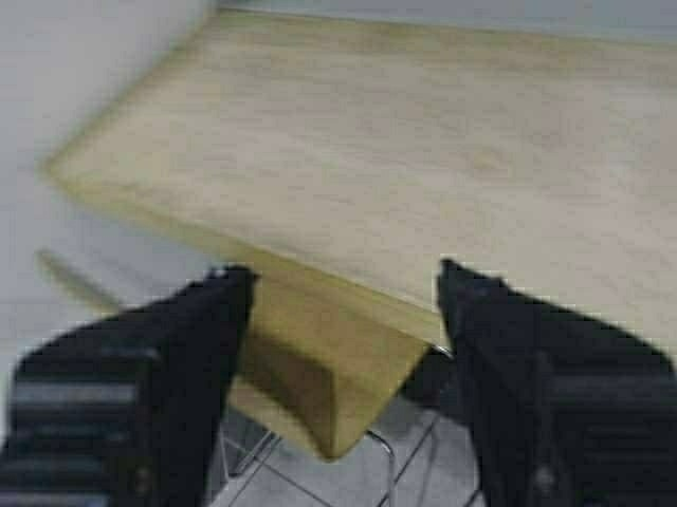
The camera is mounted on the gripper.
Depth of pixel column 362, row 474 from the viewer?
1360 mm
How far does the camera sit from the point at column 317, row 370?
1057 mm
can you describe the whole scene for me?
a light wood tabletop fills much of the upper part of the view, with a wooden compartment underneath its edge. below that there are shiny metal tubes and a grey tiled floor. two dark, blurry gripper fingers stick up from the bottom, and the background is pale.
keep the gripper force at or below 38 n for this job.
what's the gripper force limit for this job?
it's 38 n.
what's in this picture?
a pale wooden surface with an open compartment under it, seen from between two dark gripper fingers.
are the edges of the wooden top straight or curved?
they look straight.
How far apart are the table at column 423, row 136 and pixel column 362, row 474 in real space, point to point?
743 mm
